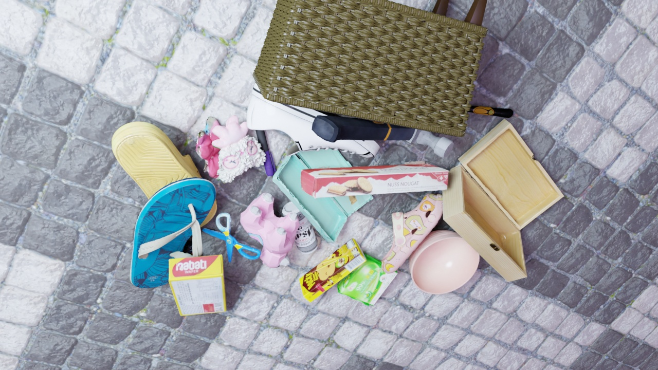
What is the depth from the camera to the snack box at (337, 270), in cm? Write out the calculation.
Edges: (302, 294), (361, 250)
Real size across the line of sight ≈ 15.4 cm
Apparent size = √((361 - 302)² + (294 - 250)²) = 74 px
Focal length ≈ 470 px
Distance from the camera = focal length · real size / apparent size = 470 · 15.4 / 74 = 97.8 cm
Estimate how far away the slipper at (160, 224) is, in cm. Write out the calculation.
Edges: (206, 179), (133, 284)
Real size across the line of sight ≈ 22.4 cm
Apparent size = √((206 - 133)² + (284 - 179)²) = 128 px
Distance from the camera = focal length · real size / apparent size = 470 · 22.4 / 128 = 82.2 cm
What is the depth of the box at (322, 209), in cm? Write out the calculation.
Edges: (285, 156), (345, 223)
Real size across the line of sight ≈ 17.1 cm
Apparent size = √((345 - 285)² + (223 - 156)²) = 90 px
Distance from the camera = focal length · real size / apparent size = 470 · 17.1 / 90 = 89.3 cm
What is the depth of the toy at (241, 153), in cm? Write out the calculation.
Edges: (214, 124), (241, 174)
Real size across the line of sight ≈ 9.7 cm
Apparent size = √((241 - 214)² + (174 - 124)²) = 57 px
Distance from the camera = focal length · real size / apparent size = 470 · 9.7 / 57 = 80.0 cm
